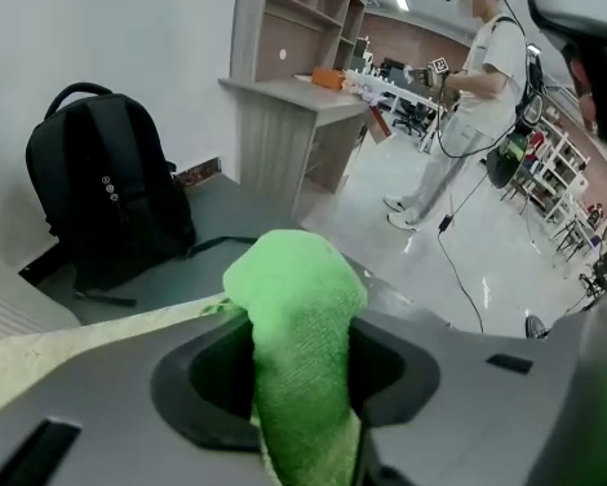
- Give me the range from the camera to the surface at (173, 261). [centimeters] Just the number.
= 53.7
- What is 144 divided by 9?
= It is 16.
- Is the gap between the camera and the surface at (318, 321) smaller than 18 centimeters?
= Yes
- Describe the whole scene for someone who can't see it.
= The view looks past a gripper's jaws, which are closed around a piece of cloth. A backpack sits against a wall on the left, beside a wooden desk with shelves. Further back, a person stands on a shiny floor in a room with tables and assorted equipment.
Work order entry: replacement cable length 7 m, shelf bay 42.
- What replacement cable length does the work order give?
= The work order gives a replacement cable length of 7 m.
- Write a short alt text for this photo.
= A gripper holds a cloth in a workspace, with a bag by the wall and a person standing in the background.
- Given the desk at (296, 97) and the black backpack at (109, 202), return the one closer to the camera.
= black backpack
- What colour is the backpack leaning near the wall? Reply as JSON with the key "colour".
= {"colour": "black"}
